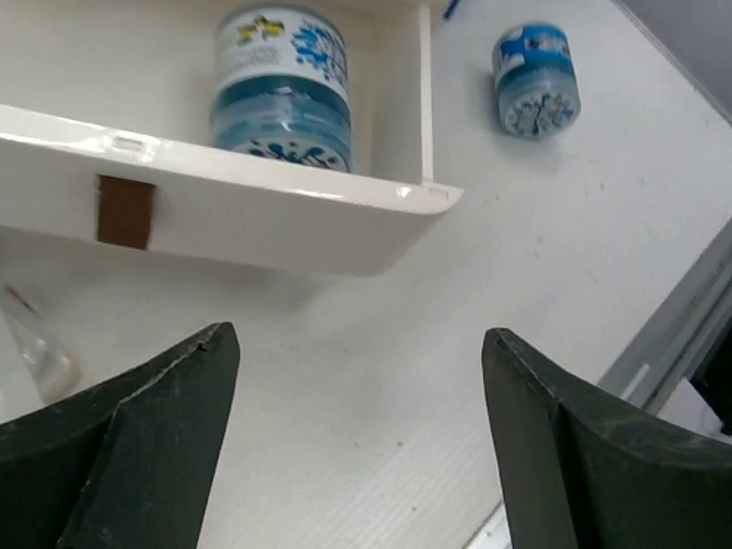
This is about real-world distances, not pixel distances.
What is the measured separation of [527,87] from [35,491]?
1.465ft

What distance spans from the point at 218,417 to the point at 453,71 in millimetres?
430

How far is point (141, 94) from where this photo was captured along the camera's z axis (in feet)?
0.94

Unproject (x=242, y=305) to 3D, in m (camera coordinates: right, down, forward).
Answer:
(-0.074, 0.019, 0.349)

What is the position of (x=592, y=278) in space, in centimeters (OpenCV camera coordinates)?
(18.1, 0.4, 45.4)

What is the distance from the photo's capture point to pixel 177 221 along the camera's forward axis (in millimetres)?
237

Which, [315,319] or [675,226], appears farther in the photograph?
[675,226]

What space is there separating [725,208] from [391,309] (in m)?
0.38

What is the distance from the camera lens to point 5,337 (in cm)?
28.9

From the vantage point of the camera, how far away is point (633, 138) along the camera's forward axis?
0.54m

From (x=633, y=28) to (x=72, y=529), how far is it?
0.71 m

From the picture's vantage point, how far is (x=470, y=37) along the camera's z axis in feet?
1.71

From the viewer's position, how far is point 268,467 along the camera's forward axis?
1.042 ft

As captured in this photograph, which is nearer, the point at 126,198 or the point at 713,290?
the point at 126,198

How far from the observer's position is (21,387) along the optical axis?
0.922 feet

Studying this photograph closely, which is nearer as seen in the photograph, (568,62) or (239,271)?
(239,271)

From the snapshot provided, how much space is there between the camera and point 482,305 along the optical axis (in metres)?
0.41

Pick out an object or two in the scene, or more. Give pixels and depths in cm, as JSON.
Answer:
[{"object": "metal rail", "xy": [712, 286], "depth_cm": 50.3}]
